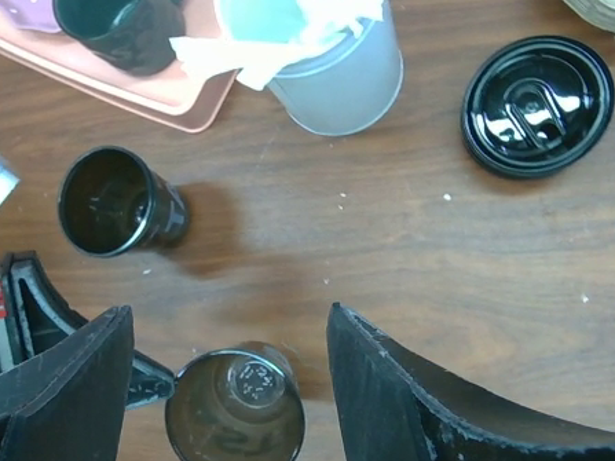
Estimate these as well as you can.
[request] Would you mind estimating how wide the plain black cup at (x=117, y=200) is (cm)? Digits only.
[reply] 9.2
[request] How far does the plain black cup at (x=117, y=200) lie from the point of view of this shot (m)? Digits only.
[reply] 0.492
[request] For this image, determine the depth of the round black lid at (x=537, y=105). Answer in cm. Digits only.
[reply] 36.4
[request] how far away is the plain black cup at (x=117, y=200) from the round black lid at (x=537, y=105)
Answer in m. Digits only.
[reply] 0.341
